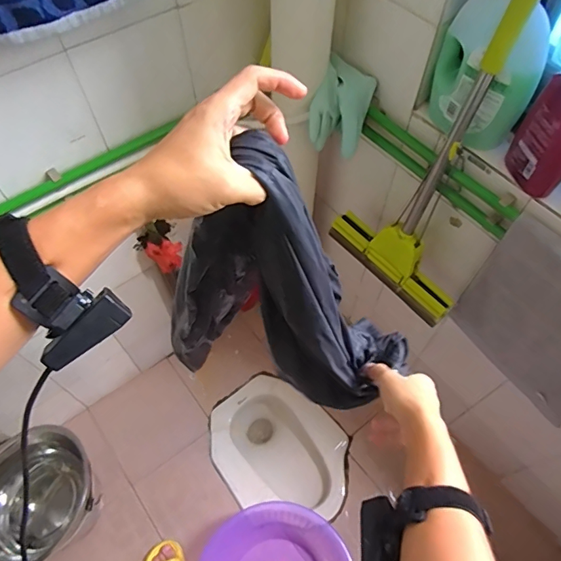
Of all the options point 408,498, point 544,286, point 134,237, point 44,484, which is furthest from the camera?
point 44,484

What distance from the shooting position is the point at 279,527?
1297 mm

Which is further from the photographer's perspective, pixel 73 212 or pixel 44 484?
pixel 44 484

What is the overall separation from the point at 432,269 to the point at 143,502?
3.551 ft

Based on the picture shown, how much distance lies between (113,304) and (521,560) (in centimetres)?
155.2

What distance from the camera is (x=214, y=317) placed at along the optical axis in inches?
22.31

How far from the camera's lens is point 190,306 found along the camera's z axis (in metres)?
0.524

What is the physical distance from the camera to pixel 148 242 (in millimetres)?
1090

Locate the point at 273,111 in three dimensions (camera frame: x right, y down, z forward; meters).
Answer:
(-0.006, -0.142, 0.377)

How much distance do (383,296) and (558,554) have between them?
2.964 feet

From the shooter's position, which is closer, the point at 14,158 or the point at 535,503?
the point at 14,158

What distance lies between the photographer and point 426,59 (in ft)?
2.573

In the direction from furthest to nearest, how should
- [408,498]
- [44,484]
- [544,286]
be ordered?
[44,484] > [544,286] > [408,498]

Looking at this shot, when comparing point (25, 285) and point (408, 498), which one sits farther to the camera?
point (408, 498)

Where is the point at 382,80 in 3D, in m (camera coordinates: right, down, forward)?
(0.197, -0.388, 0.873)

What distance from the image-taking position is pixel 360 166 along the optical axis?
1101 millimetres

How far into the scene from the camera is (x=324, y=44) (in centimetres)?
79.8

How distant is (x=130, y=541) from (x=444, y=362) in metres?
1.045

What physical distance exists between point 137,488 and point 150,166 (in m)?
1.317

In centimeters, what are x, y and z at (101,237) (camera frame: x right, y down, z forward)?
(-12.8, -3.1, 32.3)

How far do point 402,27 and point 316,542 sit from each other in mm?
1290

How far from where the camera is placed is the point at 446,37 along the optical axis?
0.730 metres

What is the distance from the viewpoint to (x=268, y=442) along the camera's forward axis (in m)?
1.628
